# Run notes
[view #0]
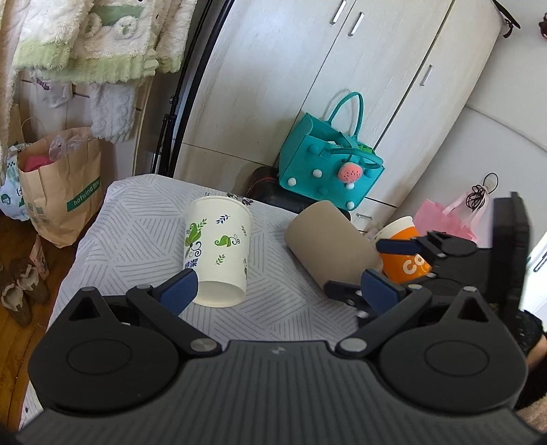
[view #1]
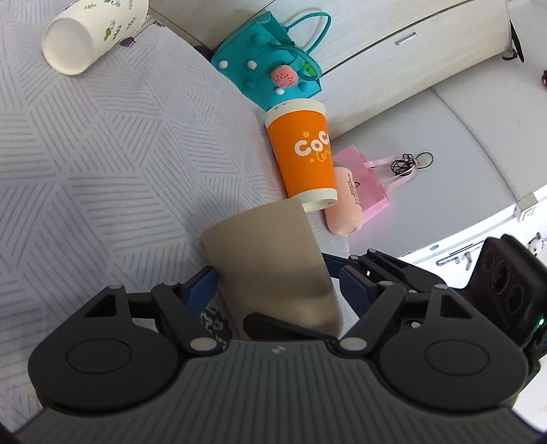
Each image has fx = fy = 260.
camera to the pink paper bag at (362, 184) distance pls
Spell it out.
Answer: ninety-three centimetres
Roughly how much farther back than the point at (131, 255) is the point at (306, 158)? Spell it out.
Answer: seventeen centimetres
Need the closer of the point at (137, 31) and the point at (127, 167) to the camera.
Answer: the point at (127, 167)
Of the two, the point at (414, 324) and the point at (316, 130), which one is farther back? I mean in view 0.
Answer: the point at (316, 130)
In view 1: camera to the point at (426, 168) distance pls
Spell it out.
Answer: eighty-five centimetres
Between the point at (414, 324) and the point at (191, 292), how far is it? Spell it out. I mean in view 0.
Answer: eleven centimetres
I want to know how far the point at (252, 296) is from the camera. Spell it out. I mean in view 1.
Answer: fourteen centimetres
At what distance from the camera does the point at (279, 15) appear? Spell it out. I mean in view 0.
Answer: fifty-nine centimetres
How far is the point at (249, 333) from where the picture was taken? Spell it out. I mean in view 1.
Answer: fourteen centimetres
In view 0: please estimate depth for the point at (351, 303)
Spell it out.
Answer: twenty-one centimetres
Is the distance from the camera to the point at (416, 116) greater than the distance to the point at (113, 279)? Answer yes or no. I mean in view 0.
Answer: yes
